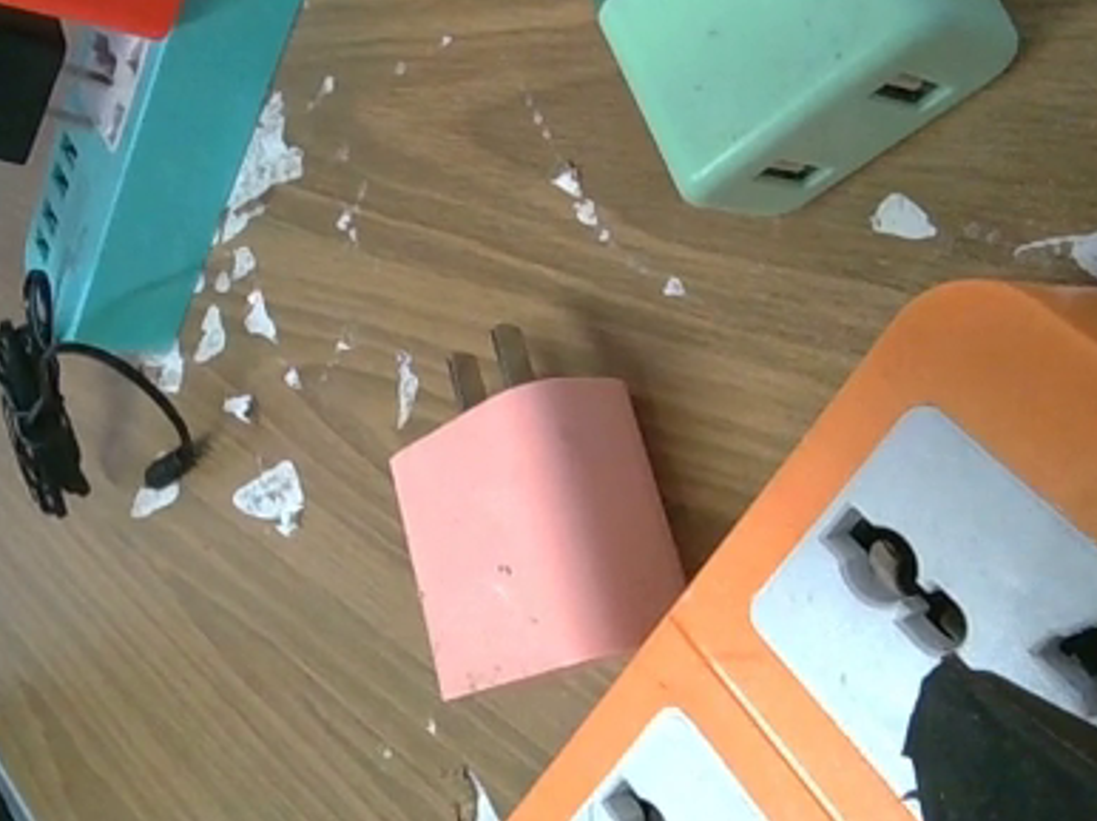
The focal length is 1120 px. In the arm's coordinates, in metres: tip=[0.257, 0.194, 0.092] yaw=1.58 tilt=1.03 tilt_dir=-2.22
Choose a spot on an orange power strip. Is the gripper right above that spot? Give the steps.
Orange power strip: at (851, 609)
Spot straight below the gripper: (766, 664)
Offset right in the picture ~ 0.011 m
Offset up in the picture ~ 0.007 m
Picture right, in the arm's axes = (cos(yaw), sin(yaw)) = (cos(1.58), sin(1.58)) = (-0.009, 1.000)
Picture up, in the arm's axes = (-sin(yaw), cos(yaw)) = (-1.000, -0.009)
Move = offset right * picture right + offset up * picture up = 0.011 * (-0.009, 1.000) + 0.007 * (-1.000, -0.009) = (-0.007, 0.011) m
New position = tip + move = (0.257, 0.194) + (-0.007, 0.011) = (0.250, 0.205) m
Length of the move = sqrt((-0.007)**2 + 0.011**2) = 0.013 m
Lined up (within 0.02 m)? 0.013 < 0.02, so yes
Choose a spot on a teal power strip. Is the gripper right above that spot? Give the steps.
Teal power strip: at (183, 95)
Spot straight below the gripper: (766, 664)
Offset right in the picture ~ -0.162 m
Offset up in the picture ~ 0.112 m
Picture right, in the arm's axes = (cos(yaw), sin(yaw)) = (cos(1.58), sin(1.58)) = (-0.009, 1.000)
Picture up, in the arm's axes = (-sin(yaw), cos(yaw)) = (-1.000, -0.009)
Move = offset right * picture right + offset up * picture up = -0.162 * (-0.009, 1.000) + 0.112 * (-1.000, -0.009) = (-0.111, -0.163) m
New position = tip + move = (0.257, 0.194) + (-0.111, -0.163) = (0.146, 0.031) m
Length of the move = sqrt((-0.111)**2 + (-0.163)**2) = 0.197 m
Lined up (within 0.02 m)? 0.197 >= 0.02, so no
